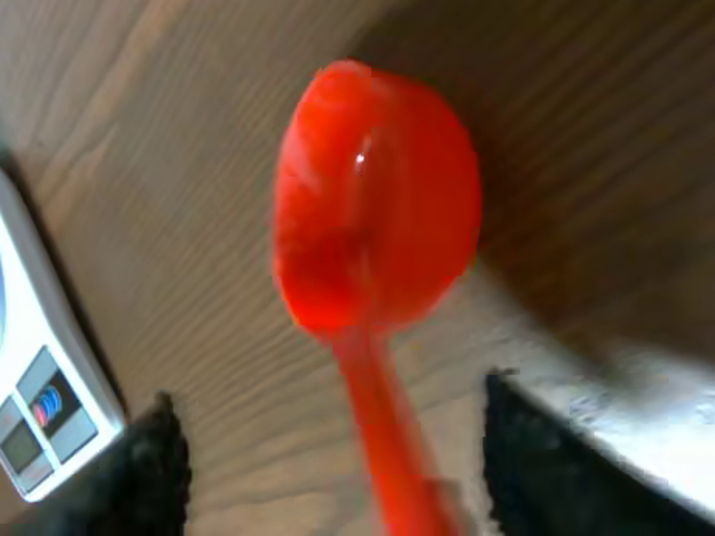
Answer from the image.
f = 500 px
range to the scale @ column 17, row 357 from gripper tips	25.5cm
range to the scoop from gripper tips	5.1cm
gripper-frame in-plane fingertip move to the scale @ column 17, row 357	17.1cm to the left and 10.0cm down
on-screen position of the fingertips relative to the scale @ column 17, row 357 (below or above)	below
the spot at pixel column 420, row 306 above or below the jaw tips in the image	above
